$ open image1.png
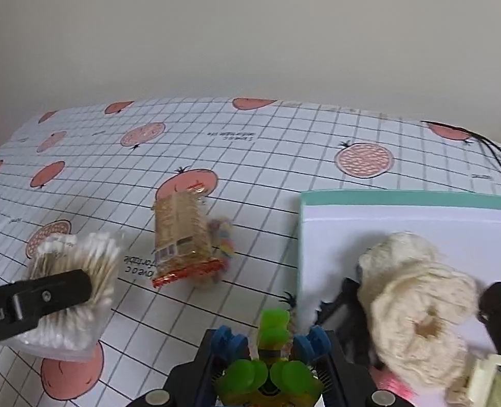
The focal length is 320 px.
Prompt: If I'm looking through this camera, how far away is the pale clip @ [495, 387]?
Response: In this image, the depth of the pale clip @ [495, 387] is roughly 12.5 centimetres.

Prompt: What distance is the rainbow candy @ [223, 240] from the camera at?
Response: The camera is separated from the rainbow candy @ [223, 240] by 24.7 centimetres.

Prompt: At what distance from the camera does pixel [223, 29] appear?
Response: The camera sees pixel [223, 29] at a depth of 46.1 centimetres.

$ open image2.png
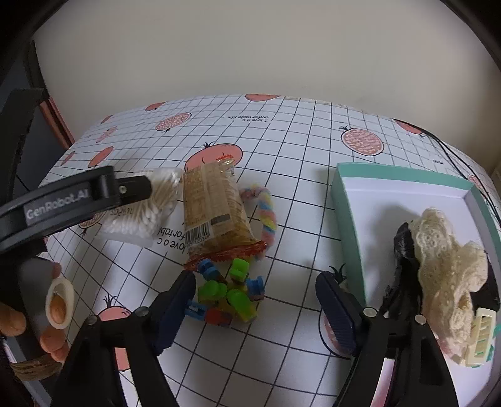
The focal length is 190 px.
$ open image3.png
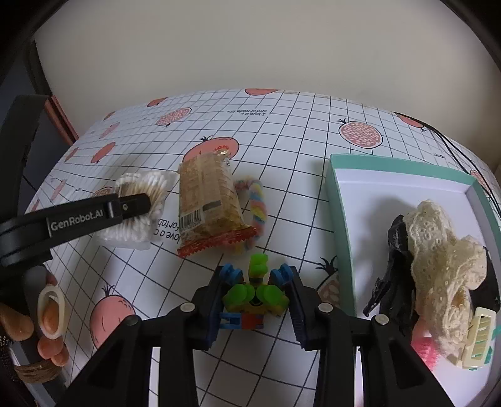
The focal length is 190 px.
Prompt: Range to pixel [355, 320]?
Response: The range from the camera to pixel [355, 320] is 7.2 centimetres.

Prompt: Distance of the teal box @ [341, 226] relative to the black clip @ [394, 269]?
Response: A string stretched from the black clip @ [394, 269] to the teal box @ [341, 226] would measure 4.7 centimetres.

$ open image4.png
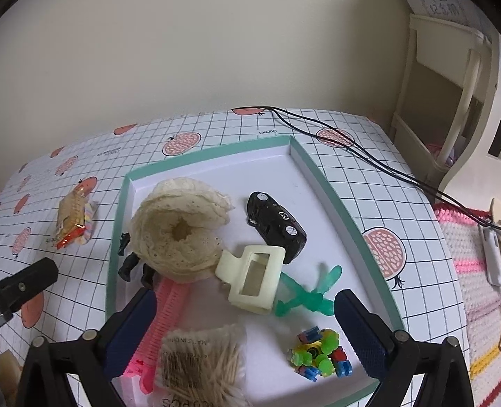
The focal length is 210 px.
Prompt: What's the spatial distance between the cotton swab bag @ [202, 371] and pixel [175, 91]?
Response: The cotton swab bag @ [202, 371] and pixel [175, 91] sit about 50.2 centimetres from each other.

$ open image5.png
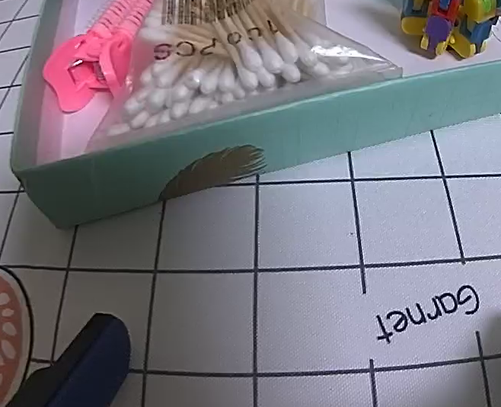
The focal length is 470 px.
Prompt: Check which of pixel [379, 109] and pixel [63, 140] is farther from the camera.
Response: Ranking pixel [379, 109] and pixel [63, 140] by depth, the farther comes out as pixel [63, 140].

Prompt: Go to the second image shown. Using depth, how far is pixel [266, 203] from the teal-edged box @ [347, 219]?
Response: Between pixel [266, 203] and the teal-edged box @ [347, 219], the distance is 5.9 centimetres.

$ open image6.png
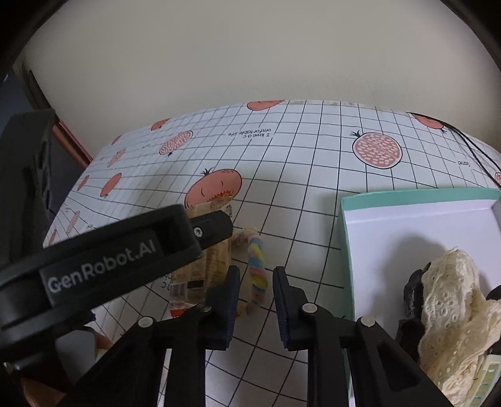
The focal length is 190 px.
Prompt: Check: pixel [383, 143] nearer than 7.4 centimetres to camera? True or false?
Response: false

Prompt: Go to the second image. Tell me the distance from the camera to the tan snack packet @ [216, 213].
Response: The tan snack packet @ [216, 213] sits 12.4 centimetres from the camera.

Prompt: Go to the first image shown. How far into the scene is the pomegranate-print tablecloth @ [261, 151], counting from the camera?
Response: As far as I can tell, the pomegranate-print tablecloth @ [261, 151] is 37.7 centimetres from the camera.

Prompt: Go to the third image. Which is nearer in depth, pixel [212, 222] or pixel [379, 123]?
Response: Between pixel [212, 222] and pixel [379, 123], the one that comes first in depth is pixel [212, 222].

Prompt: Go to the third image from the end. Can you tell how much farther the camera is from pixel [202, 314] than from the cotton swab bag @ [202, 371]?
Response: Seen from the camera, pixel [202, 314] lies further off than the cotton swab bag @ [202, 371] by about 5.7 centimetres.

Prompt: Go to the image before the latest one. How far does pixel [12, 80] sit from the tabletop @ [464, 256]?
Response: A string stretched from the tabletop @ [464, 256] to pixel [12, 80] would measure 20.1 centimetres.

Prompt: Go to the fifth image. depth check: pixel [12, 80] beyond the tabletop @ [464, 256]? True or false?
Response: true

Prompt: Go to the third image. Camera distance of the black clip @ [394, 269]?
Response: Measured from the camera, the black clip @ [394, 269] is 9.2 centimetres away.

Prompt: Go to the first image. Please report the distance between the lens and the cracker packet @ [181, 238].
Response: The depth of the cracker packet @ [181, 238] is 23.9 centimetres.

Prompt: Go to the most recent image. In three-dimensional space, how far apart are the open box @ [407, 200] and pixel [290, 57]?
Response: The vector from the open box @ [407, 200] to pixel [290, 57] has a length of 29.9 centimetres.

